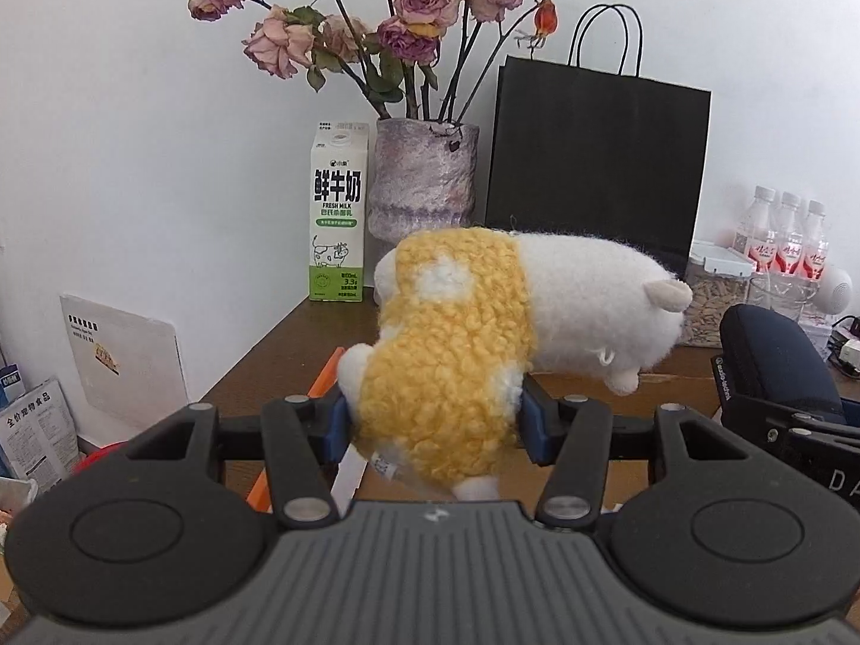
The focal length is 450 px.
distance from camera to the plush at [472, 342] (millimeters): 123
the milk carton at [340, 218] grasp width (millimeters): 70
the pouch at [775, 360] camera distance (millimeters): 151
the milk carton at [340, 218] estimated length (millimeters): 238
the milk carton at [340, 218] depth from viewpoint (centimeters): 55
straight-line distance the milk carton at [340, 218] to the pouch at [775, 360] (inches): 20
